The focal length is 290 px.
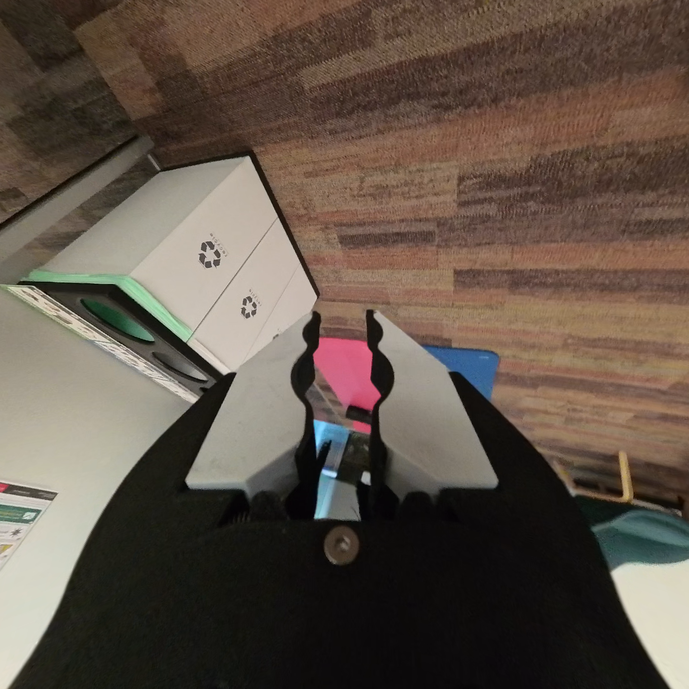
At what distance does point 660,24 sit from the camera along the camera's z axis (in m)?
0.599

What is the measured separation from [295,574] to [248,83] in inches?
50.14

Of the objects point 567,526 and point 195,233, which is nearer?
point 567,526

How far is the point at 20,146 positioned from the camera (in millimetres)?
1481

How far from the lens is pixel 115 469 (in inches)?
49.49

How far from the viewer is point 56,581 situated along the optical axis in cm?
110.3

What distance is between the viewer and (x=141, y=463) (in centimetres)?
6.7

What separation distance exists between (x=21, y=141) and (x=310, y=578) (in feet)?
7.829

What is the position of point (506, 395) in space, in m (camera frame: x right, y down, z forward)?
(1.087, 0.341, 1.939)

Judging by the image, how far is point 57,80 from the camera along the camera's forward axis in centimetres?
112.2

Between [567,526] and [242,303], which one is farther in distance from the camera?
[242,303]

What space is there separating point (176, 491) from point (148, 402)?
1.600m

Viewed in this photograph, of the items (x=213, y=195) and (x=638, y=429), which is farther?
(x=638, y=429)

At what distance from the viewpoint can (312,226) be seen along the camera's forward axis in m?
1.308

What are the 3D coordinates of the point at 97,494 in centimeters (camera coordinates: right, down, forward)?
(-102.8, 62.4, 120.4)

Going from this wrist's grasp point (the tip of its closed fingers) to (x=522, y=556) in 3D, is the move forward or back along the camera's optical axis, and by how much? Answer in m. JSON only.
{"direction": "back", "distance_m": 0.101}

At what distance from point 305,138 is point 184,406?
4.511 feet

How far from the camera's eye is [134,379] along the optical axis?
1.296m

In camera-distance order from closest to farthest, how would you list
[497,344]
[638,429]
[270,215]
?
[270,215], [497,344], [638,429]

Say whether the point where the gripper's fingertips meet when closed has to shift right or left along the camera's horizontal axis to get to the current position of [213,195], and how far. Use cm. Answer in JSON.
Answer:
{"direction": "left", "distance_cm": 43.7}

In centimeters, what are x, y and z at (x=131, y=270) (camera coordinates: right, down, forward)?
(-56.1, -19.4, 76.2)

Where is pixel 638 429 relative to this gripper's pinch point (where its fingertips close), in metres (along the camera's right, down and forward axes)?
(1.813, 0.540, 1.629)

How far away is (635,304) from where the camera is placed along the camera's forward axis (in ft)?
3.671

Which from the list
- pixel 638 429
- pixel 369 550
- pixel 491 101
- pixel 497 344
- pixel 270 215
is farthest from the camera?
pixel 638 429

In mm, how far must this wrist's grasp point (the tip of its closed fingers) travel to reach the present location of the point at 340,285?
1455

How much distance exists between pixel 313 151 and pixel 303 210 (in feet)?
0.827

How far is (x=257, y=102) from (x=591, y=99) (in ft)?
3.147
